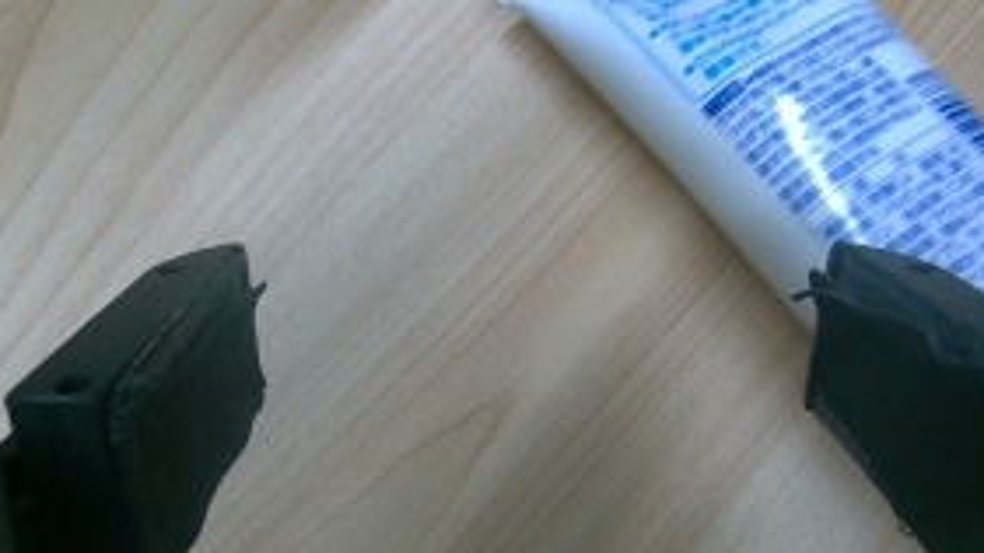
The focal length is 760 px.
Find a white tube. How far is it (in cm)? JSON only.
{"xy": [691, 1], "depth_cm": 13.9}
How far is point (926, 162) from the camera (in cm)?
11.6
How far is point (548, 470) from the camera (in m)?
0.137
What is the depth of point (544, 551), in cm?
13.4
